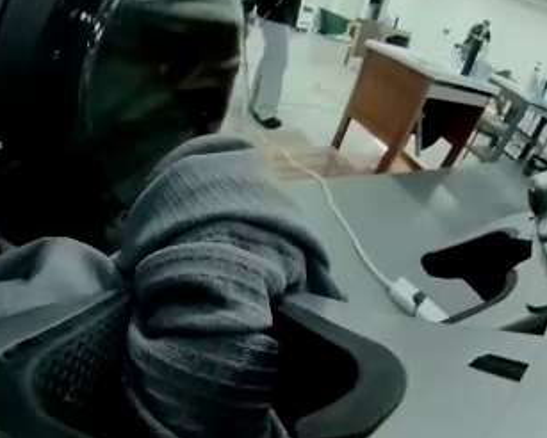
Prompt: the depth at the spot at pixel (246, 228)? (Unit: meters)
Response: From where the picture was taken, the spot at pixel (246, 228) is about 0.106 m away.

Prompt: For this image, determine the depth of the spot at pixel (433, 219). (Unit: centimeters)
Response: From the viewpoint of this photo, the spot at pixel (433, 219) is 105.0 cm away.

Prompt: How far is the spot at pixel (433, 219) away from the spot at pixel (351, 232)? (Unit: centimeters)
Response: A string stretched from the spot at pixel (433, 219) to the spot at pixel (351, 232) would measure 41.2 cm.

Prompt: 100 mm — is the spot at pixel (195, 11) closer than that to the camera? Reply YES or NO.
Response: NO

